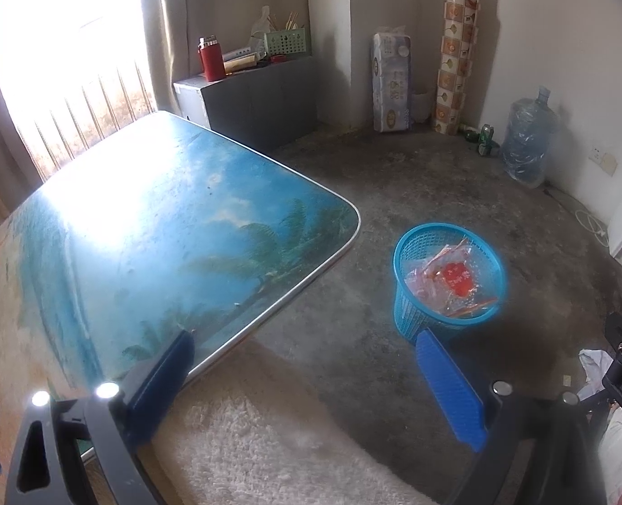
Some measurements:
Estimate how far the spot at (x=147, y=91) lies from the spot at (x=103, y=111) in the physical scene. Roughly 38.4 centimeters in a straight line.
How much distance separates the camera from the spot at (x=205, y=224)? It's roughly 24.6 centimeters from the lens.
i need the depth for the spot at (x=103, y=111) Maybe 147.3 centimeters.
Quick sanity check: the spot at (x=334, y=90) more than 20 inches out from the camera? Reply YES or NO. YES
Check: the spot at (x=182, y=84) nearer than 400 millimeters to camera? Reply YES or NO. NO
